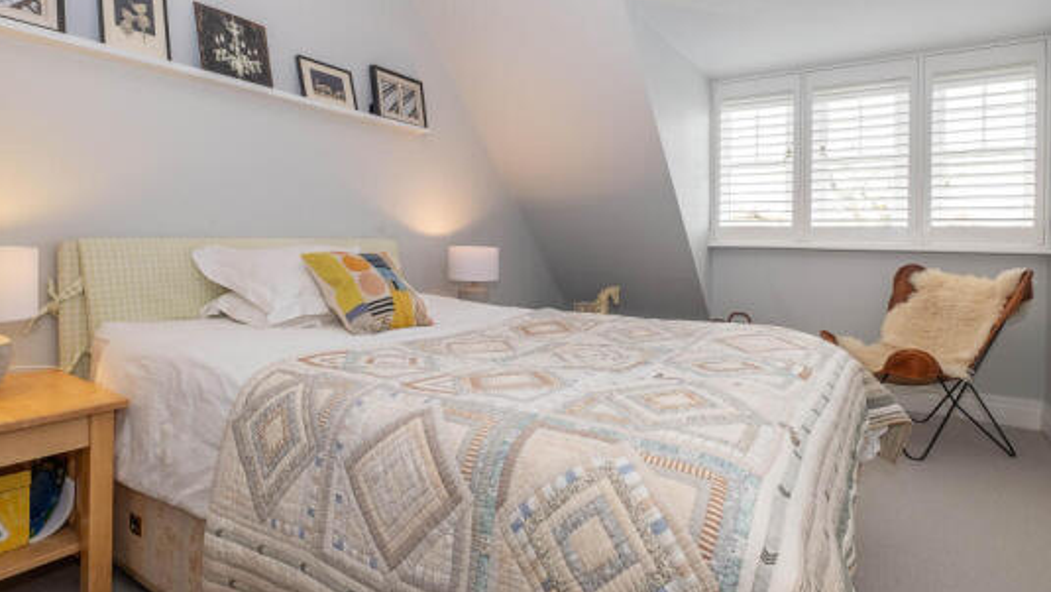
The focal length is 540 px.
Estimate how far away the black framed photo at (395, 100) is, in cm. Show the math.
Opposite edges: (370, 65), (427, 127)
Real span ≈ 49.8 cm
Span in the image = √((427 - 370)² + (127 - 65)²) = 84 px
Depth = focal length × real span / span in the image = 540 × 49.8 / 84 = 320.1 cm
